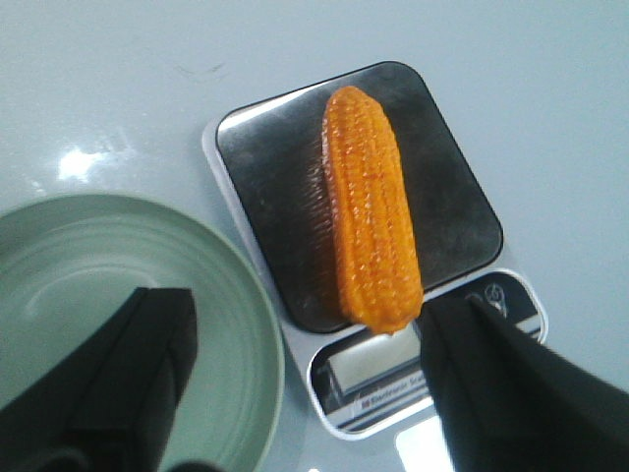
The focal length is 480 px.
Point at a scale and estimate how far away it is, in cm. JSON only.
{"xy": [364, 378], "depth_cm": 26.3}
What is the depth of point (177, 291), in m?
0.107
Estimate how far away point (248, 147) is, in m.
0.275
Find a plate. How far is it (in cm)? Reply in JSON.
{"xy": [77, 251], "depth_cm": 27.6}
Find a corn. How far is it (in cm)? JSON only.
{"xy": [378, 279], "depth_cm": 22.6}
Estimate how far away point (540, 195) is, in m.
0.335
